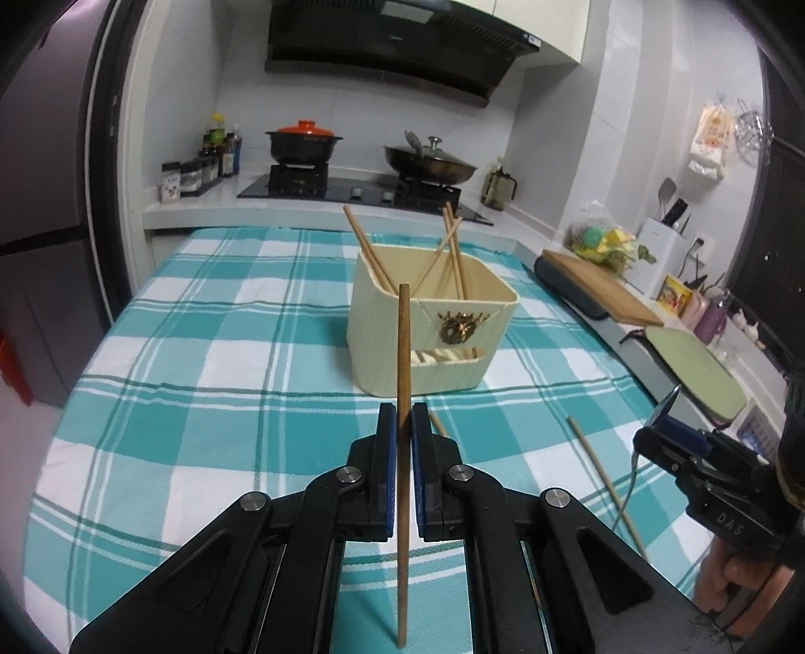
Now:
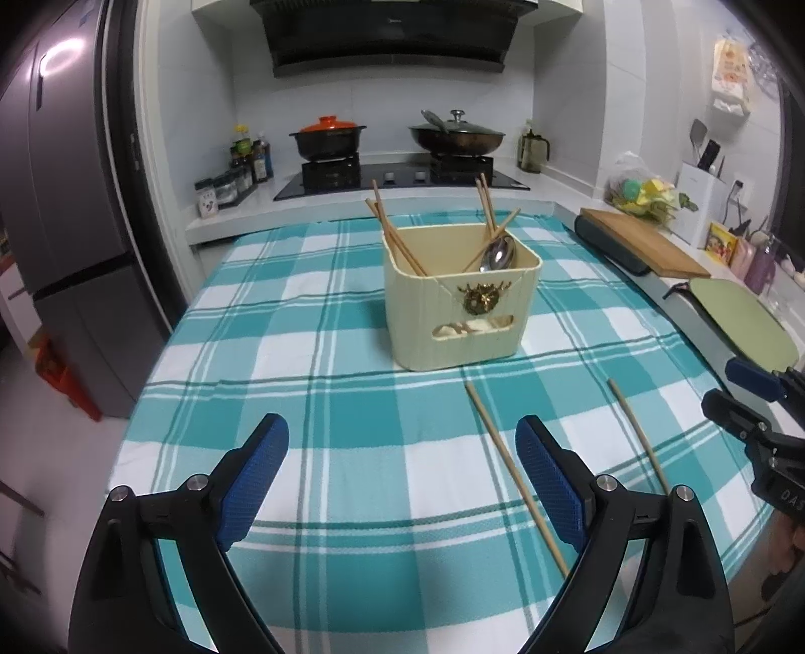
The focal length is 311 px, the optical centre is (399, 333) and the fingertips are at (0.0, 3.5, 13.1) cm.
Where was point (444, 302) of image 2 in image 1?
[420, 327]
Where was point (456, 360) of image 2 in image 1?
[420, 389]
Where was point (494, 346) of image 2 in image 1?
[460, 377]
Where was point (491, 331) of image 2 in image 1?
[461, 362]
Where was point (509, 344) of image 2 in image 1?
[474, 376]
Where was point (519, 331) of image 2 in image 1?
[486, 364]
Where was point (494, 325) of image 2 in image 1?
[459, 356]
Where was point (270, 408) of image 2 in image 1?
[218, 422]
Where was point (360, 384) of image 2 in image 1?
[318, 404]
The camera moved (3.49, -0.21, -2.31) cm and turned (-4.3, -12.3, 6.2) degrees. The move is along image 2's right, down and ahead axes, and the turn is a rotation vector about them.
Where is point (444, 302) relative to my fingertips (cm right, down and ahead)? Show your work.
Match in image 1: (420, 327)
Lens distortion: small
Without the rotation = (420, 327) rotated by (4.3, 12.3, -6.2) degrees = (487, 297)
Shift in x = 487 - 444 = 43 px
Pixels from centre = 487 - 399 = 88 px
Depth = (focal length * move right - pixels from centre * move ahead) / shift = (311 * 3.49 - 88 * (-2.31)) / 43 = (1085.39 - (-203.28)) / 43 = 1288.67 / 43 = 30.0 cm
Right of the camera = (x - centre x) * depth / focal length = (444 - 399) * 30.0 / 311 = 4.3 cm
Down from the camera = (y - centre y) * depth / focal length = (302 - 333) * 30.0 / 311 = -3.0 cm
From the fingertips = (right, down, depth) - fingertips = (4.3, -3.0, 30.0) - (0.0, 3.5, 13.1) = (4.3, -6.5, 16.9) cm
Would closing now pinch that exact spot? no
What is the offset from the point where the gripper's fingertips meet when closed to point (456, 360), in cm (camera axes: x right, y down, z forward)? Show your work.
Match in image 1: (420, 389)
Lens distortion: small
Without the rotation = (420, 389) rotated by (4.3, 12.3, -6.2) degrees = (493, 361)
Shift in x = 493 - 456 = 37 px
Pixels from centre = 493 - 399 = 94 px
Depth = (focal length * move right - pixels from centre * move ahead) / shift = (311 * 3.49 - 94 * (-2.31)) / 37 = (1085.39 - (-217.14)) / 37 = 1302.53 / 37 = 35.2 cm
Right of the camera = (x - centre x) * depth / focal length = (456 - 399) * 35.2 / 311 = 6.5 cm
Down from the camera = (y - centre y) * depth / focal length = (360 - 333) * 35.2 / 311 = 3.1 cm
From the fingertips = (right, down, depth) - fingertips = (6.5, 3.1, 35.2) - (0.0, 3.5, 13.1) = (6.5, -0.4, 22.1) cm
Would closing now pinch that exact spot? no
